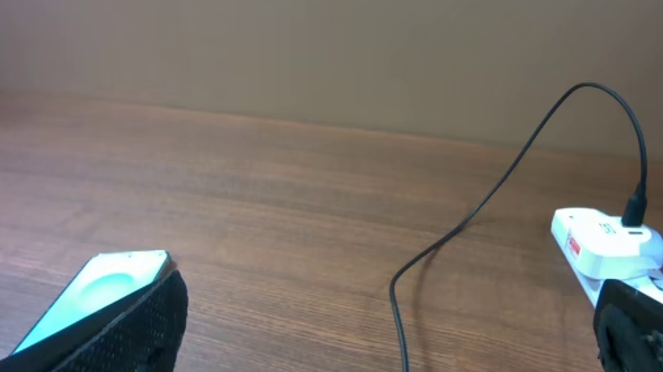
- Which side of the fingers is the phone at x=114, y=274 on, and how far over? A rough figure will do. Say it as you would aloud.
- two hundred twenty-nine millimetres to the left
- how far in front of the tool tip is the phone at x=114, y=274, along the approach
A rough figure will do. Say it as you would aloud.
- one hundred ninety-seven millimetres
